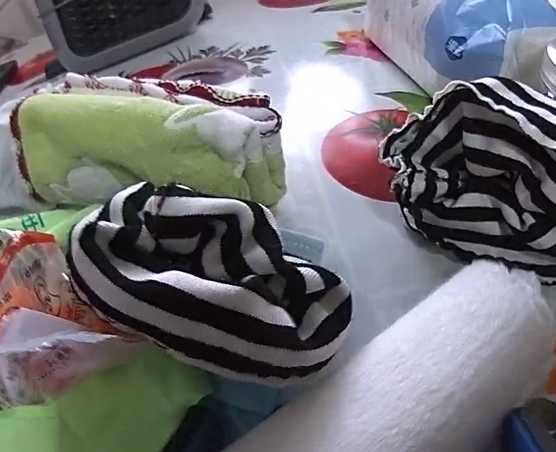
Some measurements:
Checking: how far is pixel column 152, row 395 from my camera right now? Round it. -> Looks like 4in.
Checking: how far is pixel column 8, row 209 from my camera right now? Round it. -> Looks like 7in.
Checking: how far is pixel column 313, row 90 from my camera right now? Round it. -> Looks like 9in.
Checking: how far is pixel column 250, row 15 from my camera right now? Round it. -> Looks like 14in.
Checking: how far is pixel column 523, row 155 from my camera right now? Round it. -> Looks like 5in.
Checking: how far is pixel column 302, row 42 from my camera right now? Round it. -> Looks like 11in.
